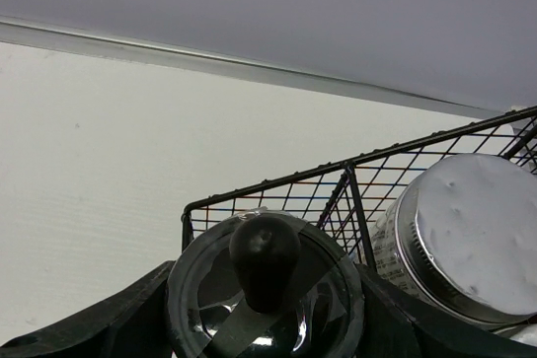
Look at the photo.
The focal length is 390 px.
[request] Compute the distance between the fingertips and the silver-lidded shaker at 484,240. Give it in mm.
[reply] roughly 76mm
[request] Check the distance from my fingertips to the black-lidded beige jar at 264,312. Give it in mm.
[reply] roughly 36mm
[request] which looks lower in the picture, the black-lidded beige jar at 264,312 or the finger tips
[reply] the black-lidded beige jar at 264,312
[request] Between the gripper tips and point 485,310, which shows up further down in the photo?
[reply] point 485,310
